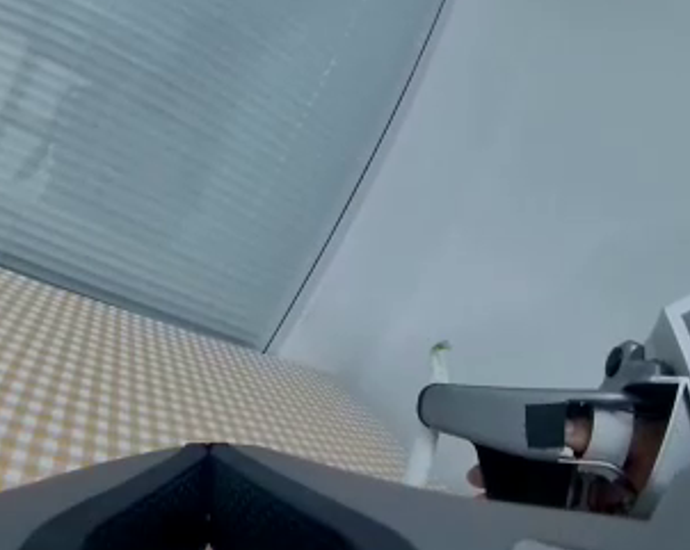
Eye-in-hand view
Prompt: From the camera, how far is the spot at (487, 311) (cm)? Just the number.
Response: 68.0

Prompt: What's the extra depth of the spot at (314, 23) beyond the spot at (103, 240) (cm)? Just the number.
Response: 10.6

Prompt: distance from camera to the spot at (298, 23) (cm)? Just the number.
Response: 53.3

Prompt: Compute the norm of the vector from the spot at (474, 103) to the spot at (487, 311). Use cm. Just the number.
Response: 47.0

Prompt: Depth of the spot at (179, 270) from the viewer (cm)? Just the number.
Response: 53.7

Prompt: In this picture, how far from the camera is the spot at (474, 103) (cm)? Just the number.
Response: 80.2

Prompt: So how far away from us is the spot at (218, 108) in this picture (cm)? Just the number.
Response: 49.7

